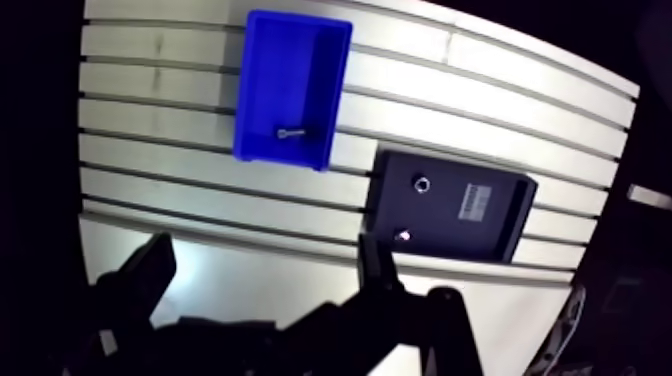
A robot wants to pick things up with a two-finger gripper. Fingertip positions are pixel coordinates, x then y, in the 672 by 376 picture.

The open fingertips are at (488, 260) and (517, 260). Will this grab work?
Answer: No

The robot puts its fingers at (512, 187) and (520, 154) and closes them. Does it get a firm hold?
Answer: No

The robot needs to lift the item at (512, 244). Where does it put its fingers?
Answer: [[461, 176], [466, 155]]

